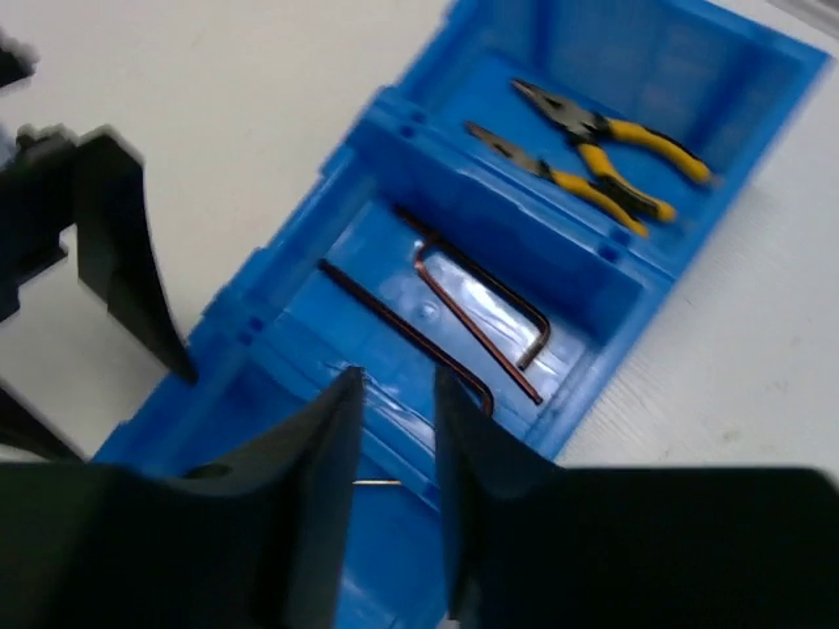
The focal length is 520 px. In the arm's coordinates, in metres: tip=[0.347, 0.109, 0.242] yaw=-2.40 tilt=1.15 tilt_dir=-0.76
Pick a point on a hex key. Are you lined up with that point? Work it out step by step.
Hex key: at (417, 226)
Where the gripper would land if it went straight down: (457, 425)
Offset right in the picture ~ -0.029 m
Offset up in the picture ~ 0.151 m
Picture right, in the arm's axes = (cos(yaw), sin(yaw)) = (cos(-2.40), sin(-2.40)) = (-0.737, -0.675)
Picture up, in the arm's axes = (-sin(yaw), cos(yaw)) = (0.675, -0.737)
Move = offset right * picture right + offset up * picture up = -0.029 * (-0.737, -0.675) + 0.151 * (0.675, -0.737) = (0.123, -0.092) m
Target = tip + move = (0.347, 0.109) + (0.123, -0.092) = (0.470, 0.017) m
Length of the move = sqrt(0.123**2 + (-0.092)**2) = 0.154 m
Lined up (within 0.02 m)? 0.154 >= 0.02, so no
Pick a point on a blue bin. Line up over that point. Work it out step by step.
Blue bin: at (686, 68)
Where the gripper would land if it went straight down: (457, 425)
Offset right in the picture ~ 0.154 m
Offset up in the picture ~ 0.217 m
Picture right, in the arm's axes = (cos(yaw), sin(yaw)) = (cos(-2.40), sin(-2.40)) = (-0.737, -0.675)
Picture up, in the arm's axes = (-sin(yaw), cos(yaw)) = (0.675, -0.737)
Move = offset right * picture right + offset up * picture up = 0.154 * (-0.737, -0.675) + 0.217 * (0.675, -0.737) = (0.033, -0.264) m
Target = tip + move = (0.347, 0.109) + (0.033, -0.264) = (0.380, -0.155) m
Length of the move = sqrt(0.033**2 + (-0.264)**2) = 0.266 m
Lined up before the move (within 0.02 m)? 0.266 >= 0.02, so no
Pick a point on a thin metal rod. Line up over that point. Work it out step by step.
Thin metal rod: at (365, 298)
Where the gripper would land if it went straight down: (457, 425)
Offset right in the picture ~ -0.069 m
Offset up in the picture ~ 0.094 m
Picture right, in the arm's axes = (cos(yaw), sin(yaw)) = (cos(-2.40), sin(-2.40)) = (-0.737, -0.675)
Picture up, in the arm's axes = (-sin(yaw), cos(yaw)) = (0.675, -0.737)
Move = offset right * picture right + offset up * picture up = -0.069 * (-0.737, -0.675) + 0.094 * (0.675, -0.737) = (0.114, -0.023) m
Target = tip + move = (0.347, 0.109) + (0.114, -0.023) = (0.461, 0.086) m
Length of the move = sqrt(0.114**2 + (-0.023)**2) = 0.116 m
Lined up before the move (within 0.02 m)? 0.116 >= 0.02, so no
